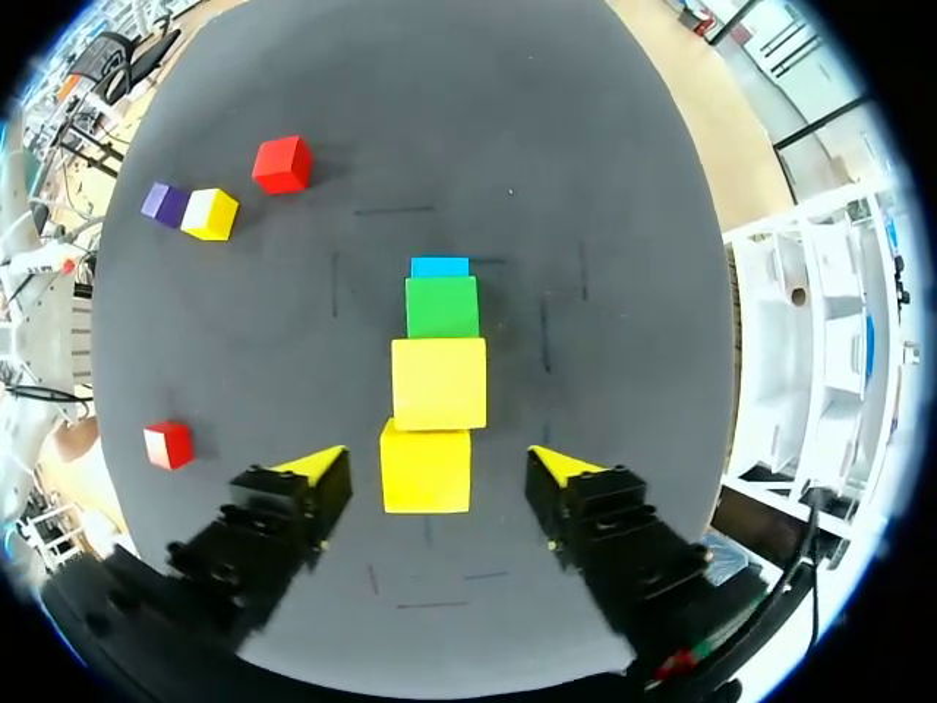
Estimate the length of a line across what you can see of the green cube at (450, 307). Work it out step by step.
True span ≈ 2.9 cm
Edge pixels: (407, 307), (478, 307)
Apparent span = 478 − 407 = 71 px
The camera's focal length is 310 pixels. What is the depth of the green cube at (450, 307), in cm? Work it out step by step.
Distance from the camera = focal length × true span / apparent span = 310 × 2.9 / 71 = 12.7 cm
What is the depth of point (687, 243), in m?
0.198
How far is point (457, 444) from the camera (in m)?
0.099
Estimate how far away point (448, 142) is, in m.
0.187
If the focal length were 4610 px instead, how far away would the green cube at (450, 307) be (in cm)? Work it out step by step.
Distance from the camera = focal length × true span / apparent span = 4610 × 2.9 / 71 = 188.3 cm
